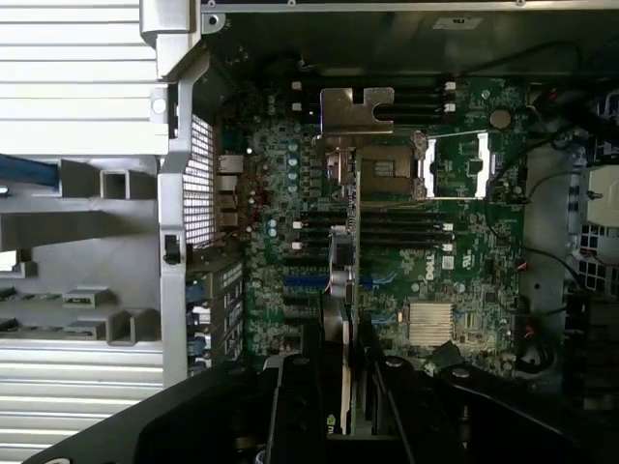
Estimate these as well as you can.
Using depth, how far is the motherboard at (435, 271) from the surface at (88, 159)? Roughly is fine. 392 millimetres.
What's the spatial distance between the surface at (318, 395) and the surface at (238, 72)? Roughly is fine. 306 millimetres.
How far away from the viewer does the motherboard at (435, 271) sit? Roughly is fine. 388 millimetres.
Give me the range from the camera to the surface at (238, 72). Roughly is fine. 330 millimetres.
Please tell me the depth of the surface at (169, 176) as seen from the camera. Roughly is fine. 242 millimetres.
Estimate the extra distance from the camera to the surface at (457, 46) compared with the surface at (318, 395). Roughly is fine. 213 millimetres.
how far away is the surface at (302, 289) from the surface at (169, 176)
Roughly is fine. 198 millimetres.
